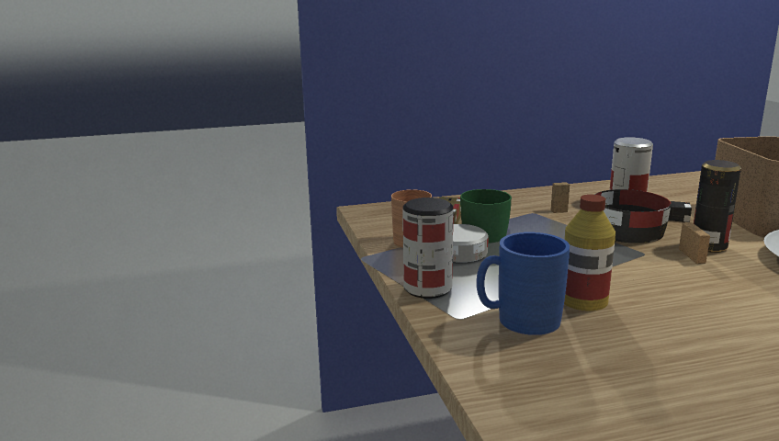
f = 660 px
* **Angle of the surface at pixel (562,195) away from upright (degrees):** 0°
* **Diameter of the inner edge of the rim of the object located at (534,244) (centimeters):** 7 cm
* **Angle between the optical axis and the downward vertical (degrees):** 70°
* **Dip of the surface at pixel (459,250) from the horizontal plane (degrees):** 89°
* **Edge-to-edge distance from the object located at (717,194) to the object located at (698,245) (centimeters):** 1 cm
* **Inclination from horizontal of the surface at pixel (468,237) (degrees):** 1°
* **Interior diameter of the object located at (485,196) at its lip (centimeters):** 8 cm
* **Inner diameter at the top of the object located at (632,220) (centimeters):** 12 cm
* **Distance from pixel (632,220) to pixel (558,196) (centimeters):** 18 cm
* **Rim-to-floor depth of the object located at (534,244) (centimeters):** 9 cm
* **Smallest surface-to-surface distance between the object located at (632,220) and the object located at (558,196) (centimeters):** 7 cm
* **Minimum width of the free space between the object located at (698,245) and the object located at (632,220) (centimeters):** 4 cm
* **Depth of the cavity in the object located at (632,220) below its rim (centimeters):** 5 cm
